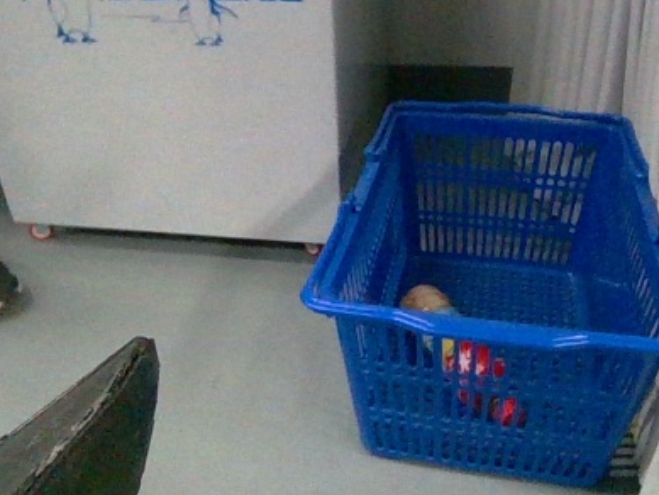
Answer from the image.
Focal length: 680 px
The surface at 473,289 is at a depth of 37 inches.
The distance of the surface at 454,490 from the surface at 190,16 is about 25 inches.
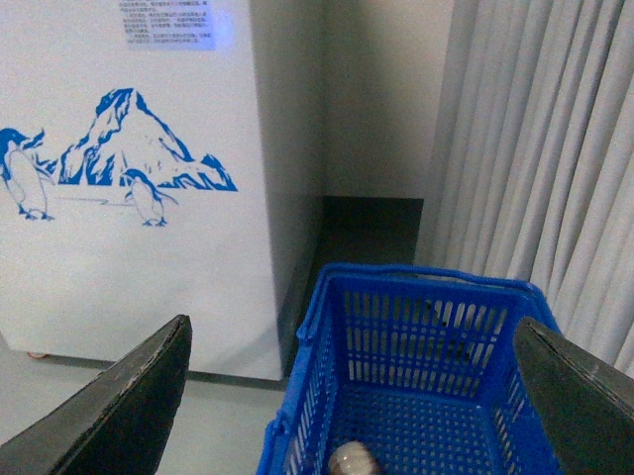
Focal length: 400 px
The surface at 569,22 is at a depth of 17 inches.
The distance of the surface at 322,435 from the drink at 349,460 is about 2 inches.
